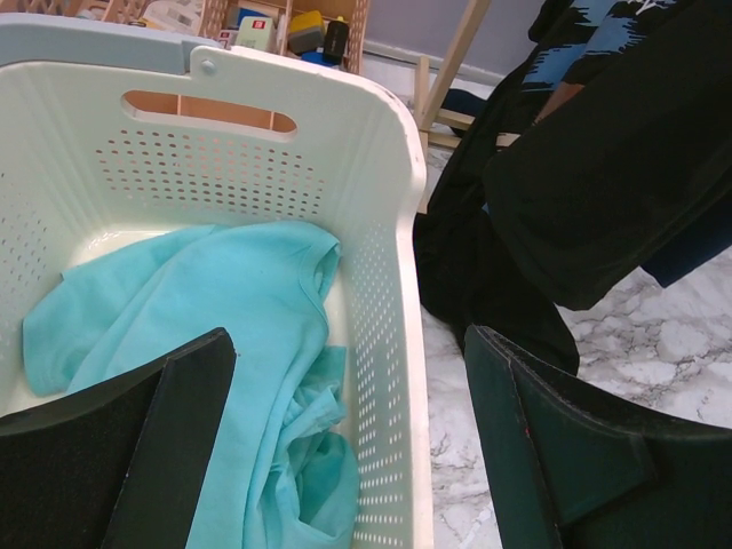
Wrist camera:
Question: Could you figure out which of the laundry basket located at 390,228 and the teal shirt located at 217,299 is farther away?
Answer: teal shirt

Question: Depth check: is the point at 452,103 in front of the point at 373,172 from the camera's point of view? Write 1 for yes and 0 for no.
Answer: 0

Question: In this picture, how far from the camera is the point at 522,406? (in millimetres) Just the number.
Answer: 96

Question: Could you tell me how far apart the teal shirt located at 217,299 and the laundry basket located at 390,228 really are? (in millimetres) Just the number.
Answer: 144

Question: Depth to the point at 277,215, please. (in millimetres) Just the number.
Answer: 403

Question: Can you see whether the point at 463,286 or the point at 96,420 is farther from the camera?
Answer: point at 463,286

